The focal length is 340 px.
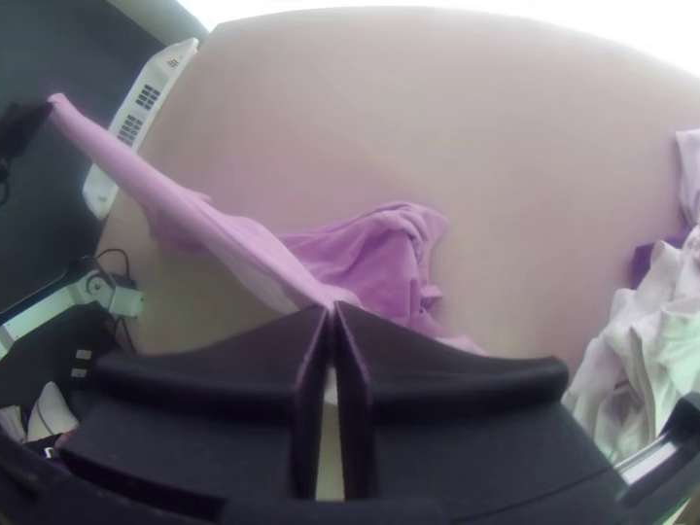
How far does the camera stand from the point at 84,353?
1.60m

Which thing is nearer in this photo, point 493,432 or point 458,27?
point 493,432

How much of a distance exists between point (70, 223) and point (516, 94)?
1.82 metres

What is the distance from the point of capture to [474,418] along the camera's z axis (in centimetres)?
4.1

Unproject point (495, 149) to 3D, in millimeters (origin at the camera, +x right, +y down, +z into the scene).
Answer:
(164, -122, 333)

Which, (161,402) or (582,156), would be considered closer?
(161,402)

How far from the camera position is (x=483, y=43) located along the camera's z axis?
1.167ft

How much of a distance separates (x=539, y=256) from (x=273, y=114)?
0.43 metres

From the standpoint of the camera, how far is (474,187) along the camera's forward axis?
0.34 meters

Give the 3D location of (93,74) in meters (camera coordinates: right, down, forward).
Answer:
(-1.219, -0.853, 1.039)

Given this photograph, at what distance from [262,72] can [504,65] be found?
423 millimetres

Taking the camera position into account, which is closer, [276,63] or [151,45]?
[276,63]

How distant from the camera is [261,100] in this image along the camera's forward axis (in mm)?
509

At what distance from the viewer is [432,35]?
39.2 cm

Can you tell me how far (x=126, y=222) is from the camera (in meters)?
0.63

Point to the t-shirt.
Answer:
[237, 242]

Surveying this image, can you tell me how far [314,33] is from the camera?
49.5 cm

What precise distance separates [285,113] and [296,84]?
5.9 centimetres
